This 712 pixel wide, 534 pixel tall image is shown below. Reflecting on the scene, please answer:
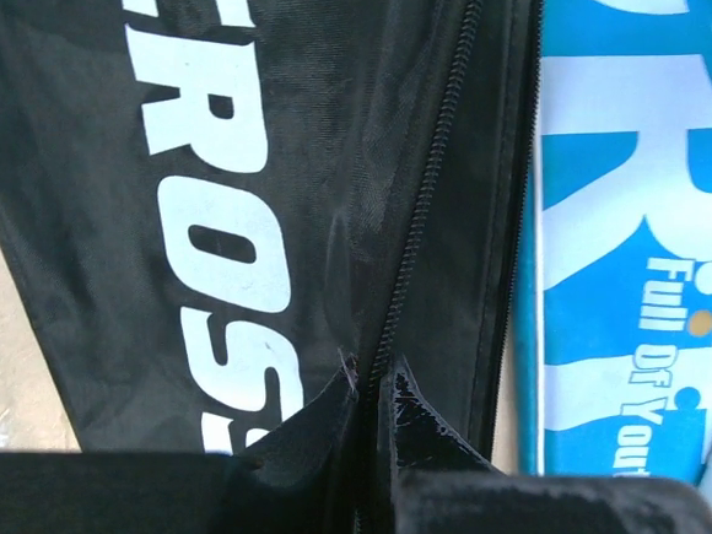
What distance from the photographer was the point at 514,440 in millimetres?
222

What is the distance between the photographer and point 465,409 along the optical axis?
204 mm

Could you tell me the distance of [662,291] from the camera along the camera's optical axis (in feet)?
0.655

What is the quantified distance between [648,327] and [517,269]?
0.201 feet

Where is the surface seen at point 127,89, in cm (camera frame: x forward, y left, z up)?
(19.4, 8.0, 6.2)

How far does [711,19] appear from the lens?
0.599ft

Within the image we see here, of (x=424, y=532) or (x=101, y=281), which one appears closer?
(x=424, y=532)

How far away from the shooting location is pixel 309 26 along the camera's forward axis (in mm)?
182

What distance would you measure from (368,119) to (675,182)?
0.396ft

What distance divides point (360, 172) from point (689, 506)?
0.532ft

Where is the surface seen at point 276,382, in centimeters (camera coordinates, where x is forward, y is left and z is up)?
(21.1, 3.1, -4.5)

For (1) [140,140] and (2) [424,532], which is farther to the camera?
(1) [140,140]

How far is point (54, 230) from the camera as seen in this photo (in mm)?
209

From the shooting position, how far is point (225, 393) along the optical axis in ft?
0.707

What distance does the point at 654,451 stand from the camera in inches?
8.41

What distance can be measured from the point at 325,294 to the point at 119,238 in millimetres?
81

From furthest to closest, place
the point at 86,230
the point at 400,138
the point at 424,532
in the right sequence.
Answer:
the point at 86,230 > the point at 400,138 > the point at 424,532

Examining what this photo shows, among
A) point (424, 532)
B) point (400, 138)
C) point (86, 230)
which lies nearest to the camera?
point (424, 532)

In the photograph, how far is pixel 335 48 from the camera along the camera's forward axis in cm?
18.2

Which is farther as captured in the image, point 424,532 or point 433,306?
point 433,306

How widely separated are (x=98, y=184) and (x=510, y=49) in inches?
6.17

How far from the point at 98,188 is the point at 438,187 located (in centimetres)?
12.5

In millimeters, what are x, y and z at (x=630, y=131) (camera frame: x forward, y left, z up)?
(190, -104, 51)
